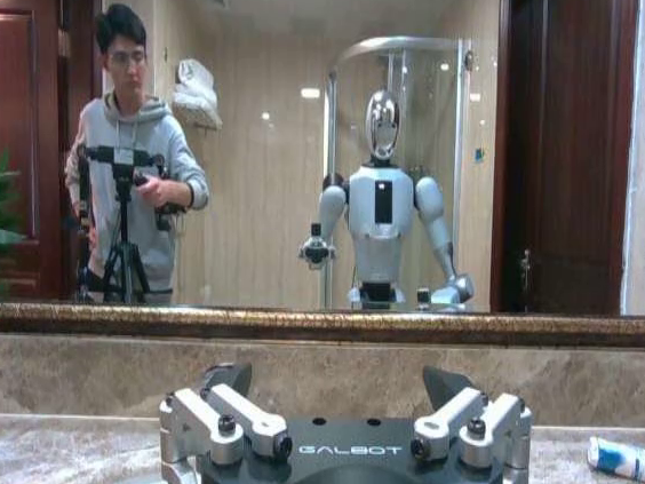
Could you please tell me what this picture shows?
It shows a gripper marked "GALBOT" in front of a stone counter, with a mirror above reflecting a silver and white humanoid robot, a person in a hoodie beside a tripod, and a glass shower enclosure.
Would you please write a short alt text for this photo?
A humanoid robot and a person in a grey hoodie are reflected in a mirror above a stone counter.
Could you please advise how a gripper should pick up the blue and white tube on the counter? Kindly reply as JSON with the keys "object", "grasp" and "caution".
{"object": "blue and white tube", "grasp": "close the jaws gently across the middle of its body", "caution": "avoid squeezing hard, as the contents could be pushed out"}
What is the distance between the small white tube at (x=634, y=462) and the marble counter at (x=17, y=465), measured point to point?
about 3.3 ft
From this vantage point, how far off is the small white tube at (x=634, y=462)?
about 2.0 ft
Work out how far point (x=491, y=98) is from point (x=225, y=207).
about 5.5 ft
